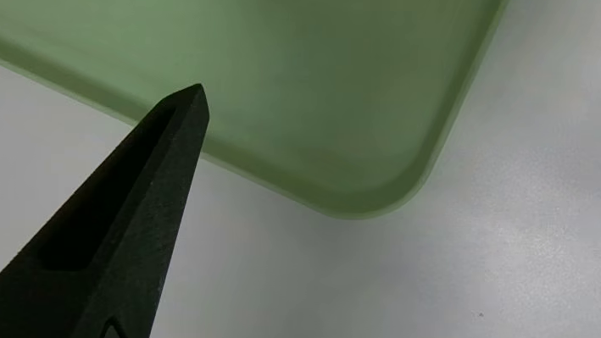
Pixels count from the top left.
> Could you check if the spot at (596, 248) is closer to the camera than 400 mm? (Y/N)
Y
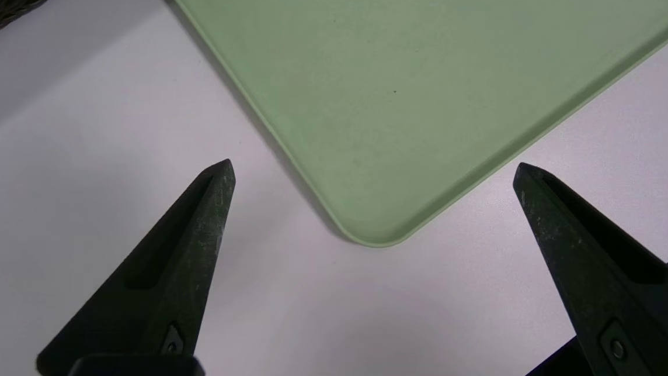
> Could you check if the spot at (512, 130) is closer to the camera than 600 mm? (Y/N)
Y
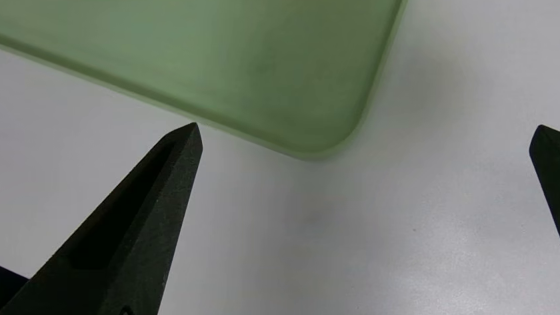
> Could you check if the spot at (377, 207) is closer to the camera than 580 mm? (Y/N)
Y
